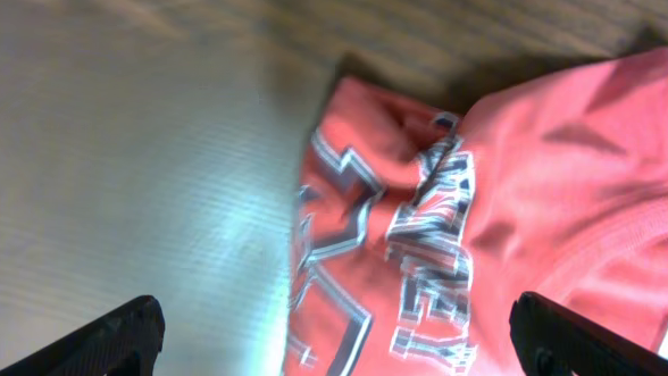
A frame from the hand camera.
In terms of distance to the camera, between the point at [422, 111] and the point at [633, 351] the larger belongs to the point at [422, 111].
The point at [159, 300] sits 23.0 centimeters from the camera.
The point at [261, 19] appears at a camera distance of 18.7 centimeters.
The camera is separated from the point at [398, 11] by 18.9 centimeters.
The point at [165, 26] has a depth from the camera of 18.6 centimeters.
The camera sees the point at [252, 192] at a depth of 21.3 centimeters.
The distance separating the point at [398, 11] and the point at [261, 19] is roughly 7.0 centimeters.
